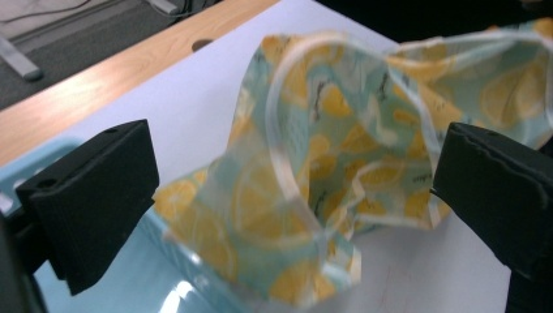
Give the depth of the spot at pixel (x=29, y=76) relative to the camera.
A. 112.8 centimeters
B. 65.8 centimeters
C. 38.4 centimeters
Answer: A.
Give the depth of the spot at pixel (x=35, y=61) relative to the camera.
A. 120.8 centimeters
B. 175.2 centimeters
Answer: A.
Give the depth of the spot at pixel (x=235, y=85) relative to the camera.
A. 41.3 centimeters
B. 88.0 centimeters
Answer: A.
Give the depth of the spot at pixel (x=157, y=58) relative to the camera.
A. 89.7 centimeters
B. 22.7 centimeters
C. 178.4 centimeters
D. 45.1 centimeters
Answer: D.
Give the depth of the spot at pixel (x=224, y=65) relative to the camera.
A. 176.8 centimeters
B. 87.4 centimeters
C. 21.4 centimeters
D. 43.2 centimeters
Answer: D.
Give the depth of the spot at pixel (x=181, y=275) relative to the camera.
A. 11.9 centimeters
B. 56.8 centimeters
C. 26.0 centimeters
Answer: C.
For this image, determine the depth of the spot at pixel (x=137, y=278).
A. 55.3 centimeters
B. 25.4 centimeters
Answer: B.
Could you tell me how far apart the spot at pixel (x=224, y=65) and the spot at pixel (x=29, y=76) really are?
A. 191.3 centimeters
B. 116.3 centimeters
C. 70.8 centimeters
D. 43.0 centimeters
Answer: B.
